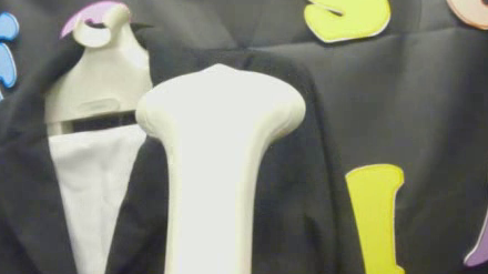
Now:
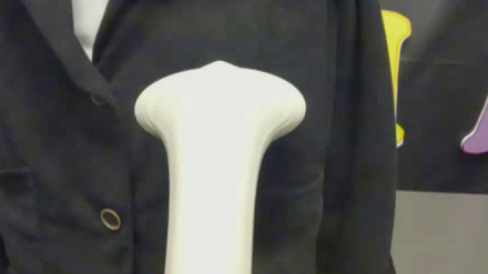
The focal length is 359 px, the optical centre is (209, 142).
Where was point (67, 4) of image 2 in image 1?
[66, 253]
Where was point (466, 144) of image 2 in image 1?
[469, 260]
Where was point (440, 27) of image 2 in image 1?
[433, 164]
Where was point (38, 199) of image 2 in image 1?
out of view
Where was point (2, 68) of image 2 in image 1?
out of view
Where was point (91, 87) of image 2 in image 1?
out of view
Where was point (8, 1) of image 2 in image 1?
[15, 240]
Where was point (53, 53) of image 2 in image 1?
out of view
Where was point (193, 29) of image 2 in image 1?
out of view
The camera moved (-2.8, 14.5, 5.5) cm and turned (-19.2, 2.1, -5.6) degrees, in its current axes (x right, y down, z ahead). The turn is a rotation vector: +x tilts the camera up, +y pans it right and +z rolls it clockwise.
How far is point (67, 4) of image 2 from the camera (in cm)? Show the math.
Match in image 1: (66, 253)
Lens distortion: too large to triangulate
Depth by eye ≈ 27.6 cm
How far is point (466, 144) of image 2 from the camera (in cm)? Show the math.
Match in image 1: (469, 260)
Lens distortion: too large to triangulate
Depth by eye ≈ 66.1 cm
